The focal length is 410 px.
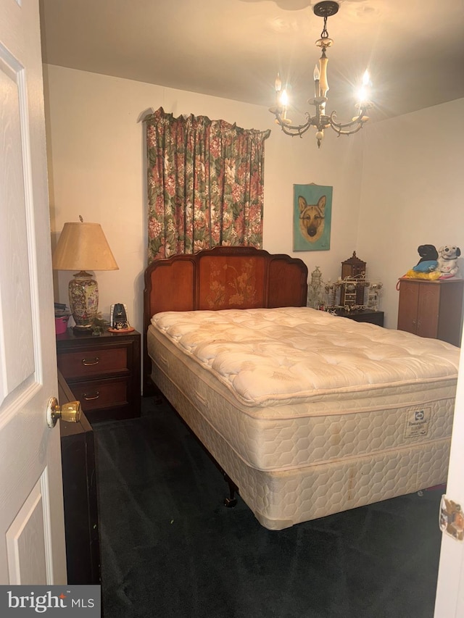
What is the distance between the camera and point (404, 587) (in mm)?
1566

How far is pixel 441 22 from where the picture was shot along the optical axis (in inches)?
91.5

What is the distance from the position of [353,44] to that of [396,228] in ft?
6.38

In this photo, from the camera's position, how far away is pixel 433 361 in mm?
2016

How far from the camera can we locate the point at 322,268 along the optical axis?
4.43 m

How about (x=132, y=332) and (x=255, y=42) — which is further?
(x=132, y=332)

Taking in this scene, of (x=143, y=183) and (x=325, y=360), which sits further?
(x=143, y=183)

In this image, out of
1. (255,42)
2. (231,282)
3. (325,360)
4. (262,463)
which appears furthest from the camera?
(231,282)

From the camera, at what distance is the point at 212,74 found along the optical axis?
3143 mm

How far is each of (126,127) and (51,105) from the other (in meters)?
0.56

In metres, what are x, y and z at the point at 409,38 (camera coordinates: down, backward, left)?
(-1.64, -2.51, -1.08)

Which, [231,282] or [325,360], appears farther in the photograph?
[231,282]

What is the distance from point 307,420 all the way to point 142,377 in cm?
218

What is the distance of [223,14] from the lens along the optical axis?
7.54 ft

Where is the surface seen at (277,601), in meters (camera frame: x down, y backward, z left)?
(1.06, -1.50, -0.16)

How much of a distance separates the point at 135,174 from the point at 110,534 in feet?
8.72

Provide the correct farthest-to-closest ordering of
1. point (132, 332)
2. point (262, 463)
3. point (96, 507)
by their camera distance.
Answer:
point (132, 332) > point (262, 463) > point (96, 507)

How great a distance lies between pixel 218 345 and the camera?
2.24m

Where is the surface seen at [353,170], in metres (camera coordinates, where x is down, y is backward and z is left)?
(-1.48, -4.42, -1.30)

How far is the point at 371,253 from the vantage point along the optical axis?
443 centimetres

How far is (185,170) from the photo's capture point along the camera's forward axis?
350 centimetres

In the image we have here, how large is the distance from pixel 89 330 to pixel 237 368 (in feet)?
5.23

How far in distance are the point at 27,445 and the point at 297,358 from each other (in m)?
1.46
